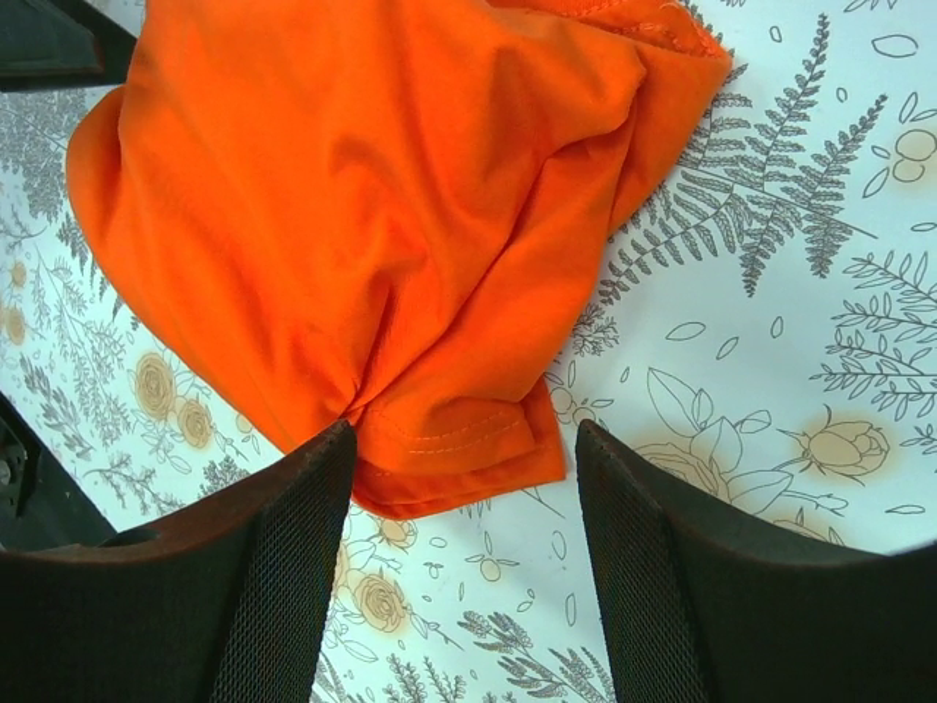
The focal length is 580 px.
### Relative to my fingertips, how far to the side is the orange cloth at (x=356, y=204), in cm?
left by 3.7 cm

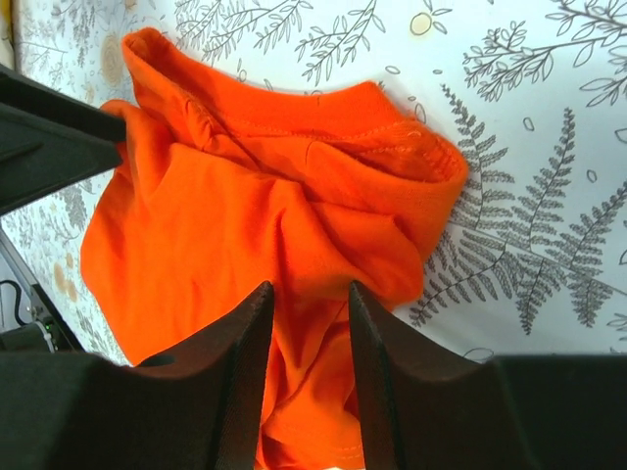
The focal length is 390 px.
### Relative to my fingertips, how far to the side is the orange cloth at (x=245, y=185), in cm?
left by 2.9 cm

